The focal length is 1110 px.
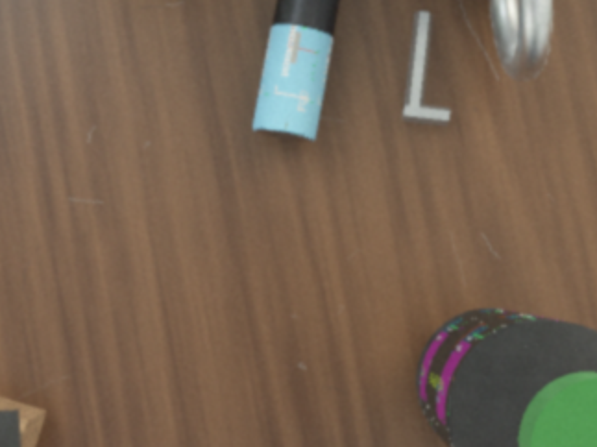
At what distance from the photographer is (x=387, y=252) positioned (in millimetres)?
377

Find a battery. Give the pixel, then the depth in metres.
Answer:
(302,32), 0.360 metres

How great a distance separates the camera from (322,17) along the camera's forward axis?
36.2 centimetres

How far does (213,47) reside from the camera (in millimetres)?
381

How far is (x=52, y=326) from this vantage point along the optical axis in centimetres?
37.8

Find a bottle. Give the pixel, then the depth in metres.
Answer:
(540, 416), 0.225 metres

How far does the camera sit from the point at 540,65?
12.78 inches

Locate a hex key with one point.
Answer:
[420, 76]

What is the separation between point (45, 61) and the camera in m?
0.38
